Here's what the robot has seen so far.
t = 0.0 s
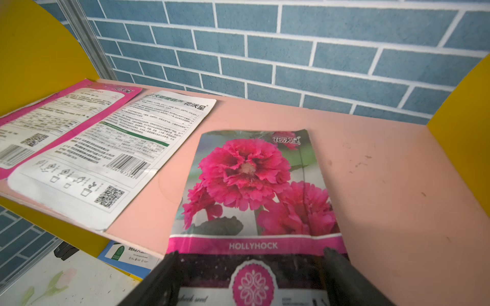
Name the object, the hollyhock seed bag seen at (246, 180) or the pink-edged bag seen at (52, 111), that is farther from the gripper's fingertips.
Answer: The pink-edged bag.
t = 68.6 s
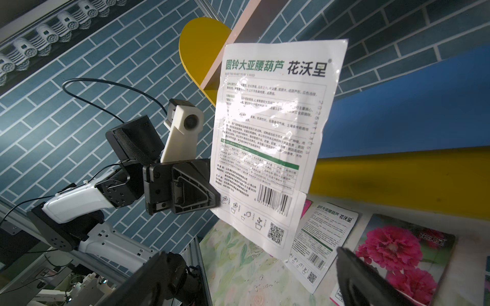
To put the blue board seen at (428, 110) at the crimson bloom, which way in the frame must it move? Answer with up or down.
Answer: Down.
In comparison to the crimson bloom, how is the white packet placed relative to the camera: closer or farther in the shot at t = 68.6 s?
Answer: Closer.
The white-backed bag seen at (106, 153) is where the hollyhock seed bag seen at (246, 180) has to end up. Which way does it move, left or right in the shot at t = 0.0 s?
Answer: Left.
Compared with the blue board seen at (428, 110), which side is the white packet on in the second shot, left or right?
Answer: Left.
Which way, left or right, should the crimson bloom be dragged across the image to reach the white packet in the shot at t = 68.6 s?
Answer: Left.
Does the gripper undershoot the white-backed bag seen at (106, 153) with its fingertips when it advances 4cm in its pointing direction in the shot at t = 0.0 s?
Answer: Yes.
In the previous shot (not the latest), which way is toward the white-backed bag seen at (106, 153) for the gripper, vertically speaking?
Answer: Up.
